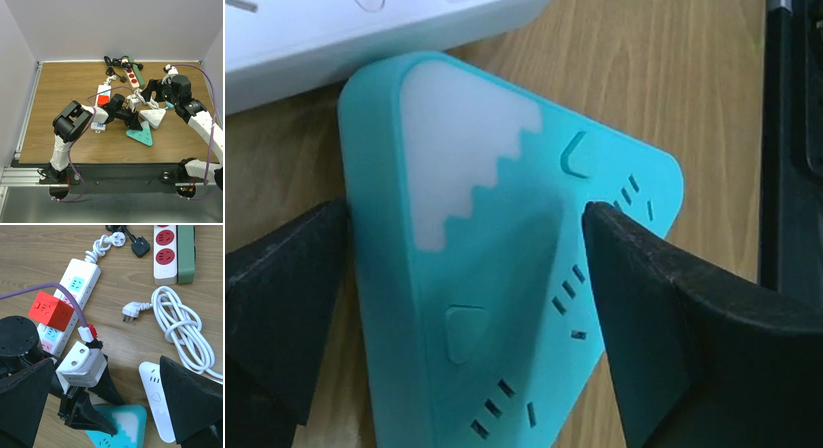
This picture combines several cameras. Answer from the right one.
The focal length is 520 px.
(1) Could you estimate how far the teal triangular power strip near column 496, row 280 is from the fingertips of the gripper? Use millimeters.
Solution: roughly 22 mm
